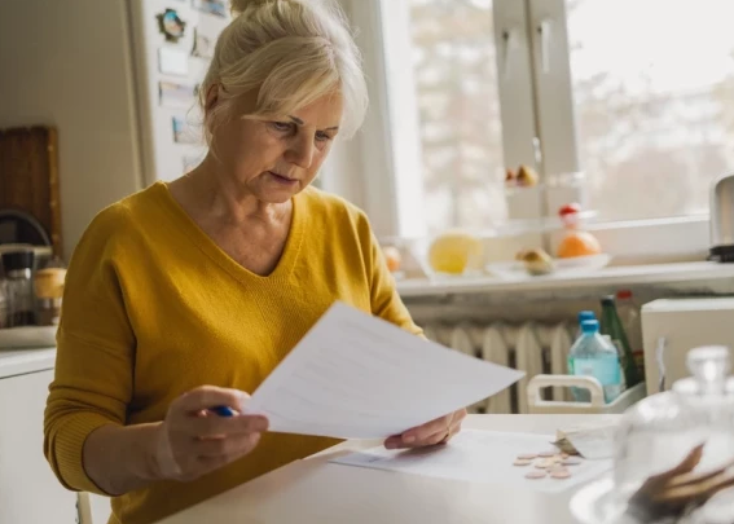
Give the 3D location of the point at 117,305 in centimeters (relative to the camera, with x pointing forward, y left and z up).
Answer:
(101, 29, -5)

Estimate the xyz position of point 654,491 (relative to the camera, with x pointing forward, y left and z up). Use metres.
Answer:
(0.60, -0.20, -0.16)

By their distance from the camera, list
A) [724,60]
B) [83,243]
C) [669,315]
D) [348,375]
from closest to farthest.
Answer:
[348,375], [83,243], [669,315], [724,60]

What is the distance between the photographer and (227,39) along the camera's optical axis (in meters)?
1.11

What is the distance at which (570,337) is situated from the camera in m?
1.88

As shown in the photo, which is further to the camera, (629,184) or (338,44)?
(629,184)

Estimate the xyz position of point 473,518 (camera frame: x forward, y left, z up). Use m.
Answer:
(0.71, -0.09, -0.21)

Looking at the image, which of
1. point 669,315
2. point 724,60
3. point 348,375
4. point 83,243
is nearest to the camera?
point 348,375

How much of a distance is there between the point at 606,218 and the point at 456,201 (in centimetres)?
39

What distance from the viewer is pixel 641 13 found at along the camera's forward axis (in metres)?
2.02

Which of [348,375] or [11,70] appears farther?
[11,70]

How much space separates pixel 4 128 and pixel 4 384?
0.77m

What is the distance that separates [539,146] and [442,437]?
1.30m

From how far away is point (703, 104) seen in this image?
195 centimetres

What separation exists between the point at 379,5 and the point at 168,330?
1.57 meters

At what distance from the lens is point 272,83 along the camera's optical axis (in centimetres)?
105

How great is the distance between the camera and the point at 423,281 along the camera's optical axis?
2139 millimetres

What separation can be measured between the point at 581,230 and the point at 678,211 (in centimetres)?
22

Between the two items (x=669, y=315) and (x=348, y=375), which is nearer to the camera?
(x=348, y=375)

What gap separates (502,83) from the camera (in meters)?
2.16

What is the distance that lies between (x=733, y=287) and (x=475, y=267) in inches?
23.8

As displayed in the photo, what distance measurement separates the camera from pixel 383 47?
236cm

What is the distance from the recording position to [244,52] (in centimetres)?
109
